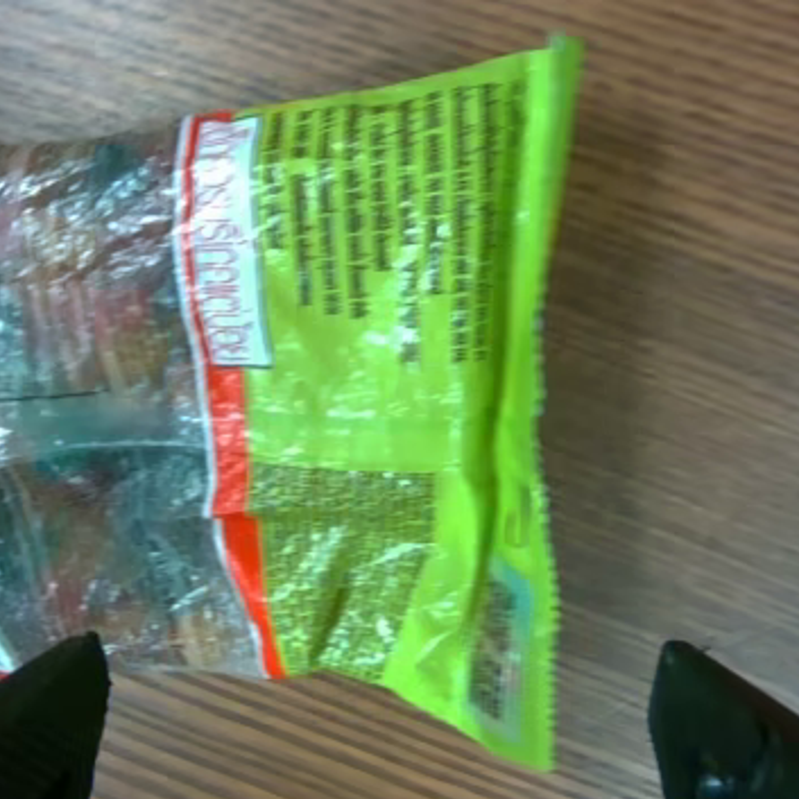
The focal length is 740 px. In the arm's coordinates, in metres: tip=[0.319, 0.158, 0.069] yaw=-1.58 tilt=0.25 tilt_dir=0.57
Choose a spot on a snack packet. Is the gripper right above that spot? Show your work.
Snack packet: at (216, 306)
Where the gripper would land: (417, 522)
Offset right in the picture ≈ -0.037 m
Offset up in the picture ≈ 0.043 m
Picture right, in the arm's axes = (cos(yaw), sin(yaw)) = (cos(-1.58), sin(-1.58)) = (-0.009, -1.000)
Picture up, in the arm's axes = (-sin(yaw), cos(yaw)) = (1.000, -0.009)
Move = offset right × picture right + offset up × picture up = -0.037 × (-0.009, -1.000) + 0.043 × (1.000, -0.009) = (0.043, 0.037) m
Target = tip + move = (0.319, 0.158) + (0.043, 0.037) = (0.362, 0.195) m
Length of the move = √(0.043² + 0.037²) = 0.057 m
Lined up (within 0.02 m)? 0.057 ≥ 0.02, so no
